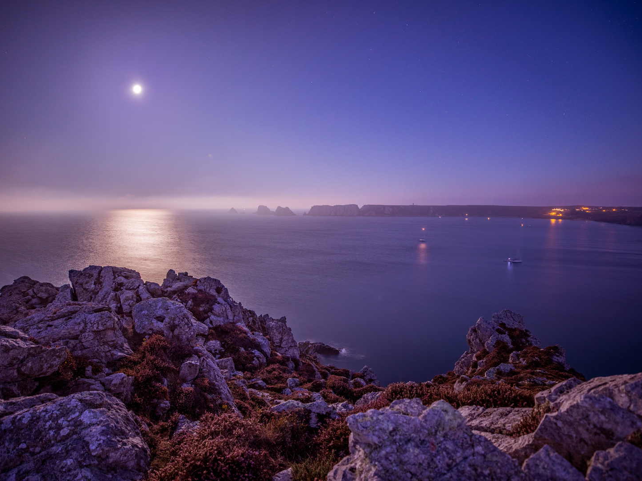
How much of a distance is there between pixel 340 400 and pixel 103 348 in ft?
38.3

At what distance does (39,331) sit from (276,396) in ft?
38.7

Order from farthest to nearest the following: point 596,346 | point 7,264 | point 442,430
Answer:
1. point 7,264
2. point 596,346
3. point 442,430

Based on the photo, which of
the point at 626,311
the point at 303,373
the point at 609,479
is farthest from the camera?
the point at 626,311

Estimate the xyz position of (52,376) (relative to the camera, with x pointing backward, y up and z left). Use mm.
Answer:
(-8839, -4572, 8987)

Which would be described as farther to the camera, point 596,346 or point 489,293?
point 489,293

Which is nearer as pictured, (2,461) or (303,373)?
(2,461)

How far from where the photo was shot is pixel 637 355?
38250 mm

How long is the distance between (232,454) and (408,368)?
3331 cm

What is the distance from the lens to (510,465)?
459 cm

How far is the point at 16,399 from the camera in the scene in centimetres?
686

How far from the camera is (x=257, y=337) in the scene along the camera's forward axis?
24.3 metres

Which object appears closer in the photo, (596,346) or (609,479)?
(609,479)

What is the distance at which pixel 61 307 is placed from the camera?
1466cm

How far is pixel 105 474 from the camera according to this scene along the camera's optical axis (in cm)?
590

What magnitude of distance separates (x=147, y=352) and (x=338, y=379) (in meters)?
12.8

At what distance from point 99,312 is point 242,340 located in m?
11.7

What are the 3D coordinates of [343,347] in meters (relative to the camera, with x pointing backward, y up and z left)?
(-40.54, -15.85, -3.06)

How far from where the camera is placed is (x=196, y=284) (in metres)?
29.3

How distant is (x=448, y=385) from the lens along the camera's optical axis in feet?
54.9

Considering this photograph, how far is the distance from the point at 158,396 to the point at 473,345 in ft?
83.1

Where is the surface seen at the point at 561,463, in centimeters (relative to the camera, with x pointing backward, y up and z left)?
(-427, -336, -358)

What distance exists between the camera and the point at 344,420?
9054 mm
